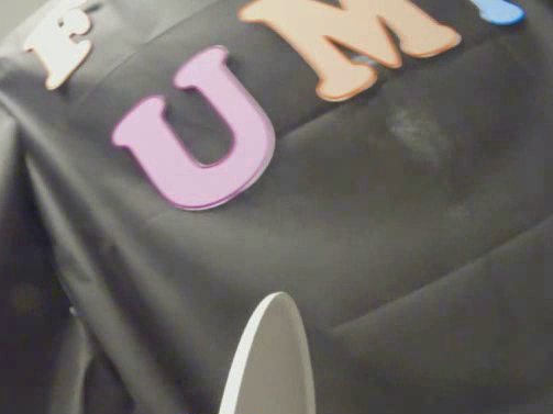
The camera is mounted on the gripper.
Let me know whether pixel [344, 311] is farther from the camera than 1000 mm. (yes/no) no
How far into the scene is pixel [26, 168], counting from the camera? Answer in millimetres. 709 mm
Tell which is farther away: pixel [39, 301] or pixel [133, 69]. pixel [133, 69]
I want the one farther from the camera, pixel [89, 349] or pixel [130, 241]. pixel [130, 241]
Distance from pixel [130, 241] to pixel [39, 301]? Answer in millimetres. 229 mm
